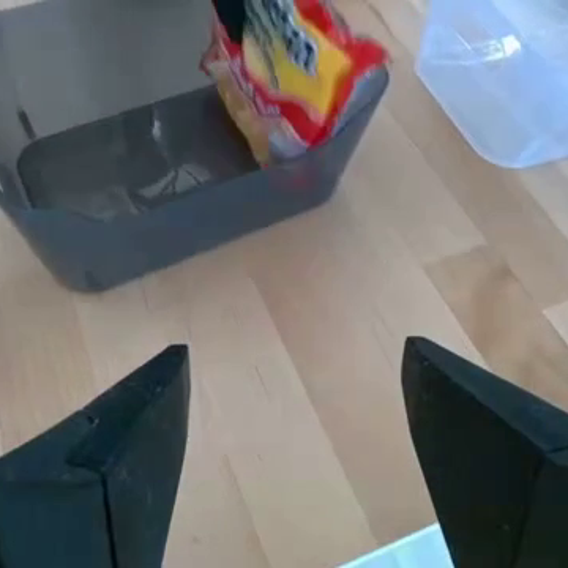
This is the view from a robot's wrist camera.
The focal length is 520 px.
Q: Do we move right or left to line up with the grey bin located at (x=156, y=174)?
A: left
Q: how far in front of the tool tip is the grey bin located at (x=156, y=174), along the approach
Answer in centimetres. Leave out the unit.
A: 22.4
